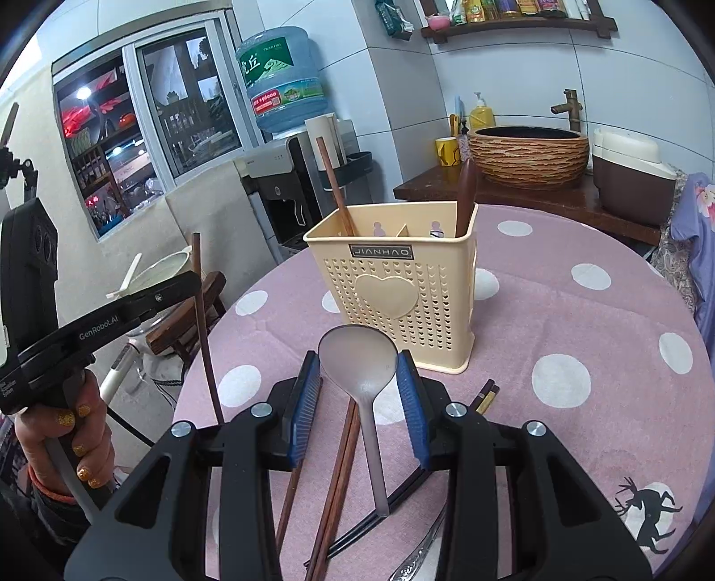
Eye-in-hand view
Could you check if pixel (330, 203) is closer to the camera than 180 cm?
yes
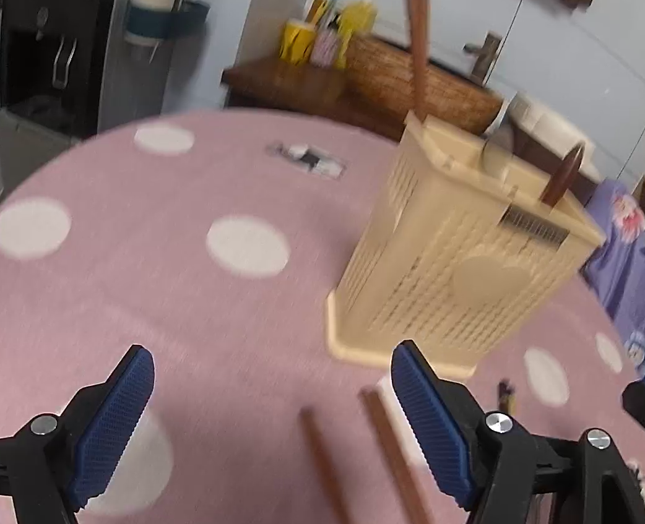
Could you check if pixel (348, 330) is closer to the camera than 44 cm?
yes
